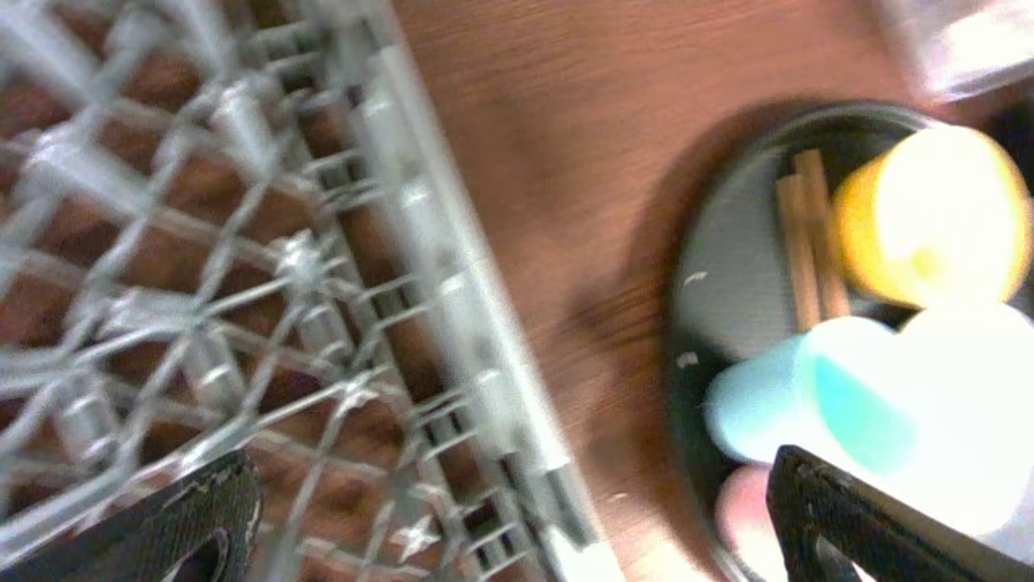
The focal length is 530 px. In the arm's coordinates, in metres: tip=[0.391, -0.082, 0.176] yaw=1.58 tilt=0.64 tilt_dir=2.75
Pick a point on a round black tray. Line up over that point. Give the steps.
Round black tray: pixel (731, 309)
Going straight down, the gripper lands at: (418, 402)
Offset right in the picture ≈ 0.195 m
Offset up in the picture ≈ 0.055 m
Picture right, in the arm's axes = (cos(yaw), sin(yaw)) = (cos(1.58), sin(1.58)) = (-0.009, 1.000)
Picture up, in the arm's axes = (-sin(yaw), cos(yaw)) = (-1.000, -0.009)
Move = offset right * picture right + offset up * picture up = 0.195 * (-0.009, 1.000) + 0.055 * (-1.000, -0.009) = (-0.057, 0.195) m
Goal = tip + move = (0.391, -0.082) + (-0.057, 0.195) = (0.334, 0.113) m
Distance to move = sqrt((-0.057)^2 + 0.195^2) = 0.203 m
Already lined up (within 0.02 m)? 0.203 >= 0.02, so no
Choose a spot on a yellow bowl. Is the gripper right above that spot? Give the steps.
Yellow bowl: pixel (931, 215)
Going straight down, the gripper lands at: (418, 402)
Offset right in the picture ≈ 0.366 m
Offset up in the picture ≈ 0.130 m
Picture right, in the arm's axes = (cos(yaw), sin(yaw)) = (cos(1.58), sin(1.58)) = (-0.009, 1.000)
Picture up, in the arm's axes = (-sin(yaw), cos(yaw)) = (-1.000, -0.009)
Move = offset right * picture right + offset up * picture up = 0.366 * (-0.009, 1.000) + 0.130 * (-1.000, -0.009) = (-0.133, 0.365) m
Goal = tip + move = (0.391, -0.082) + (-0.133, 0.365) = (0.258, 0.283) m
Distance to move = sqrt((-0.133)^2 + 0.365^2) = 0.388 m
Lined up (within 0.02 m)? 0.388 >= 0.02, so no
